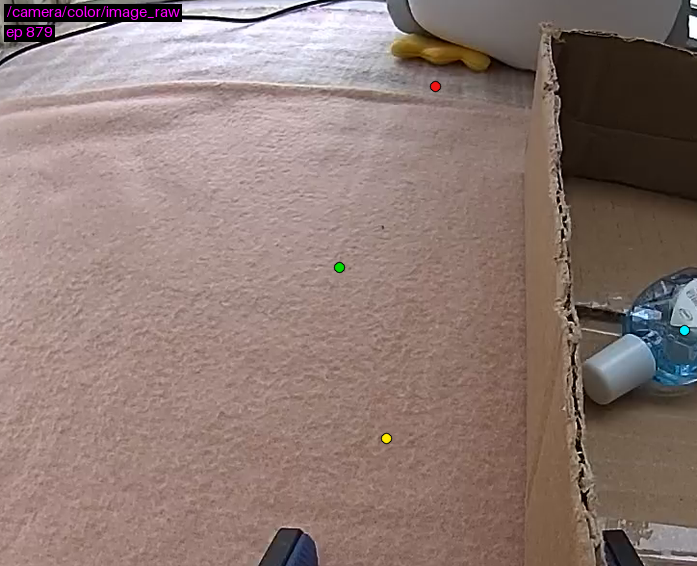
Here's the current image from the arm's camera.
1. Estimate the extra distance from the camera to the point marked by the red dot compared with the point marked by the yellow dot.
15.5 cm
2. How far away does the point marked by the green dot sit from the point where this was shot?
18.9 cm
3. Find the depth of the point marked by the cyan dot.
13.9 cm
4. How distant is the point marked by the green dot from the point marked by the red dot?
15.4 cm
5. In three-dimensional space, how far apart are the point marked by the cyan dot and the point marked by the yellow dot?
8.5 cm
